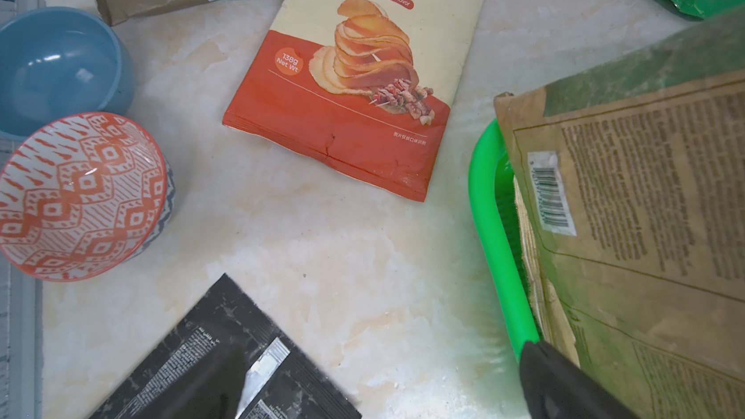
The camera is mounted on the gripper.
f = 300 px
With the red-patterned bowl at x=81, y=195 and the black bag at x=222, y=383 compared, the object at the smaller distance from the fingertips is the black bag.
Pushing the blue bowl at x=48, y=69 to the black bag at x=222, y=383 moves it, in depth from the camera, closer
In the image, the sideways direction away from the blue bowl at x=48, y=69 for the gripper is right.
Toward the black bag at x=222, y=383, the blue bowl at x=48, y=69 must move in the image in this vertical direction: down.
